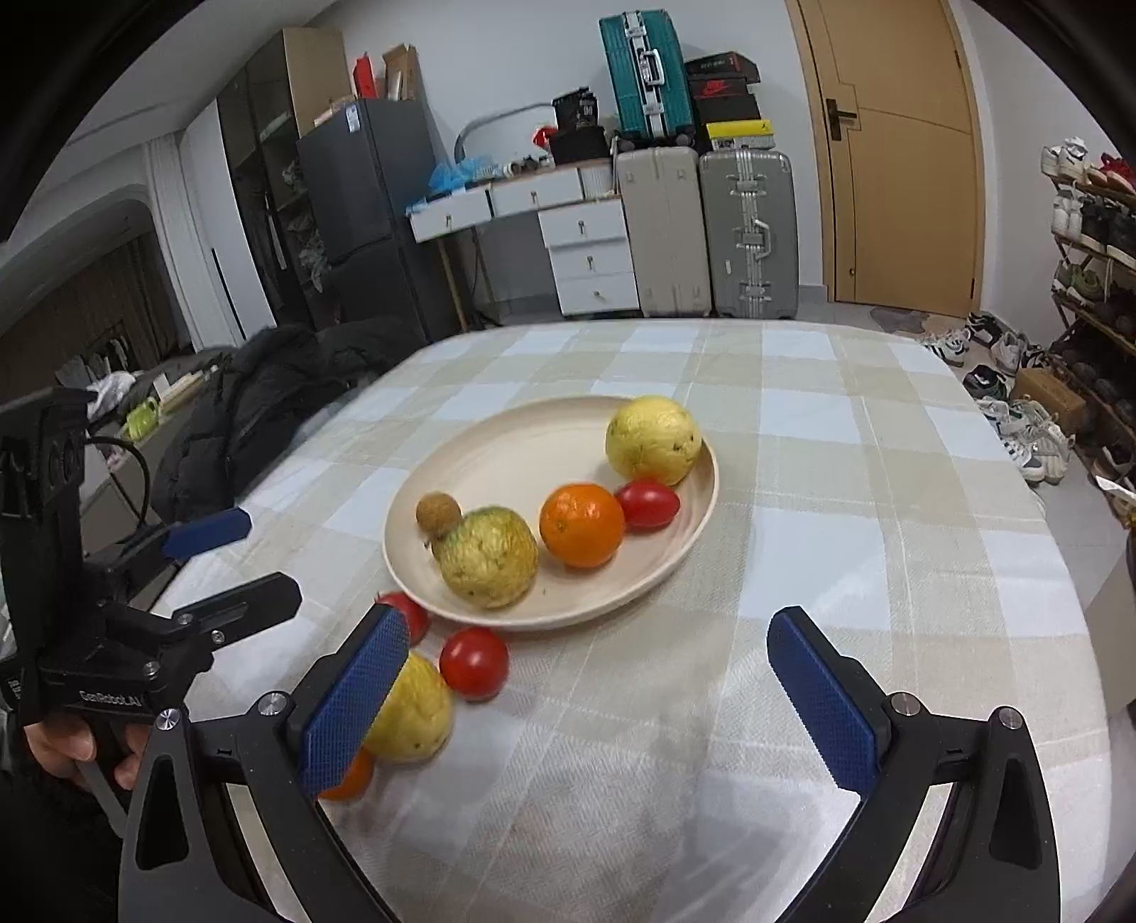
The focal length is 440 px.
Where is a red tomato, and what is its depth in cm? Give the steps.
Pixel: (647, 504)
Endpoints: (642, 480), (659, 530)
Span in pixels = √((659 − 642)² + (530 − 480)²) = 53 px
Actual span ≈ 3.0 cm
Depth = focal length × actual span ÷ span in pixels = 440 × 3.0 ÷ 53 = 24.9 cm
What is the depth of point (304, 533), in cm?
31.9
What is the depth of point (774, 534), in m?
0.23
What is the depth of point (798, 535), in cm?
23.0
